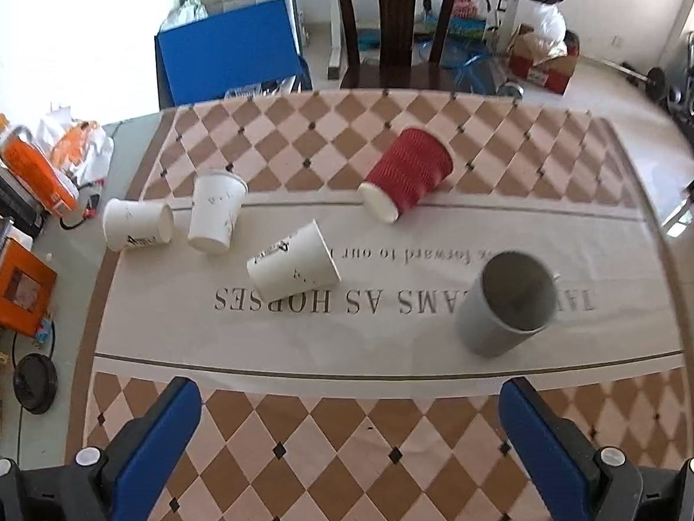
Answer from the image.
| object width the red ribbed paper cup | 7.4 centimetres |
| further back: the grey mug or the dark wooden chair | The dark wooden chair |
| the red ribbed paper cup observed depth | 41.7 centimetres |
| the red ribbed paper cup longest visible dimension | 12.5 centimetres |
